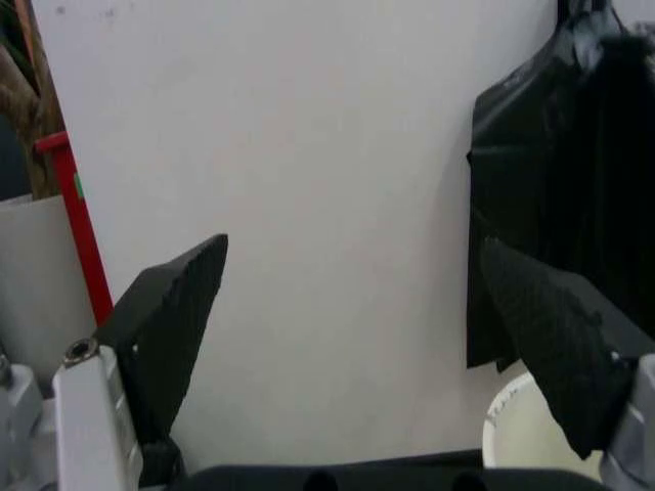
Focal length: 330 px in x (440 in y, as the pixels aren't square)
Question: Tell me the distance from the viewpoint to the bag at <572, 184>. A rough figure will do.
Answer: About 18 inches from the camera.

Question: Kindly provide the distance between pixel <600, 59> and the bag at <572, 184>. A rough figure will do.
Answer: That's roughly 5 inches.

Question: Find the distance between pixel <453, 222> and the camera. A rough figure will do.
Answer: Its depth is about 21 inches.

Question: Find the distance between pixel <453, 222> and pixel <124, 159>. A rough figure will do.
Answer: Roughly 21 inches in a straight line.

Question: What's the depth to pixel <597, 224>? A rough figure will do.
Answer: I'd estimate 19 inches.

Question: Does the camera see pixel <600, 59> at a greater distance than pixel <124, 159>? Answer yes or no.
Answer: No.

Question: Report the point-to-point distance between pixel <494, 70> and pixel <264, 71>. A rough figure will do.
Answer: I get 13 inches.

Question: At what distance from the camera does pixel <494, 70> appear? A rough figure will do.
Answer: Close to 19 inches.

